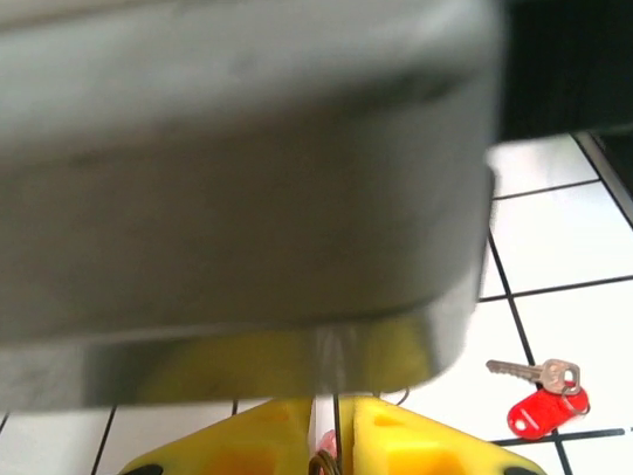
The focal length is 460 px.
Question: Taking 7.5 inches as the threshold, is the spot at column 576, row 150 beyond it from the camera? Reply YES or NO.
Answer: YES

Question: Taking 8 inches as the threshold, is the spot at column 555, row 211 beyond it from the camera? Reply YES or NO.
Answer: YES

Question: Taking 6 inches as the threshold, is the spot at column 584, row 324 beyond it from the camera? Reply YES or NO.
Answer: YES

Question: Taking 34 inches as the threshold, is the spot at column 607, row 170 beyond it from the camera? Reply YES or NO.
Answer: NO

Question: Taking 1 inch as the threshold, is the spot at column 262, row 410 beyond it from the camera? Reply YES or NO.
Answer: YES

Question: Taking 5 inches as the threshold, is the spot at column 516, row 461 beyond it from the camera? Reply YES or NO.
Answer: NO

